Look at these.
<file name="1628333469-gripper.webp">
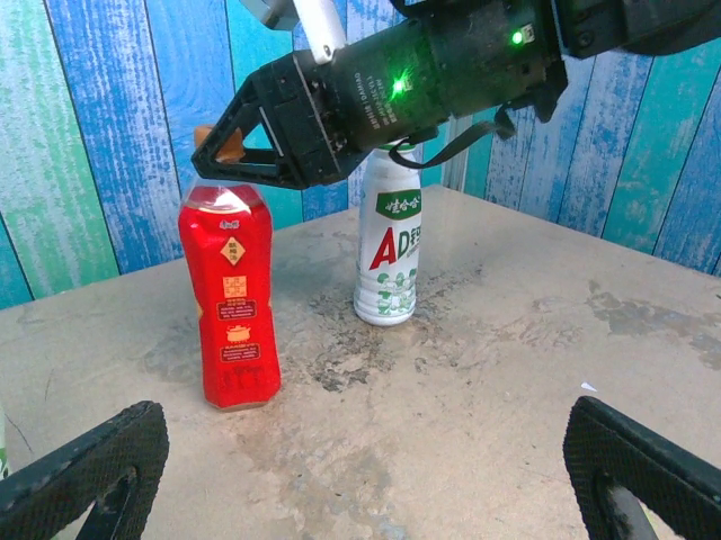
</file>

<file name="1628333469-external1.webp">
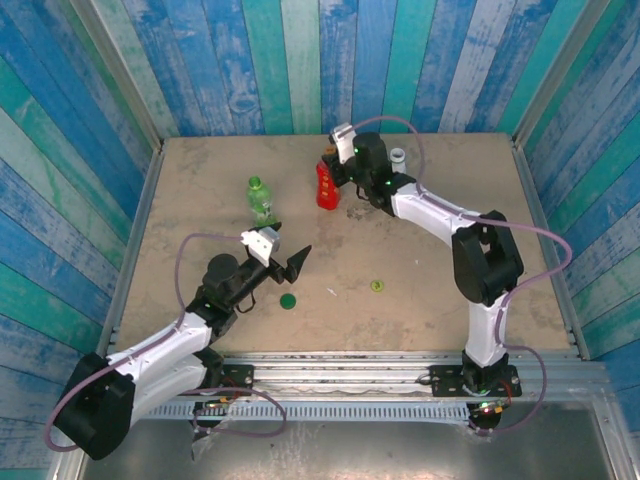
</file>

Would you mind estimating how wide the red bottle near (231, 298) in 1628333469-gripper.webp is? About 51 millimetres.
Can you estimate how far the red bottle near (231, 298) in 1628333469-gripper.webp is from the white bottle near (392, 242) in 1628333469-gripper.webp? The distance is about 168 millimetres.
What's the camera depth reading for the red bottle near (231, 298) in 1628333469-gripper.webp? I'd estimate 304 millimetres.
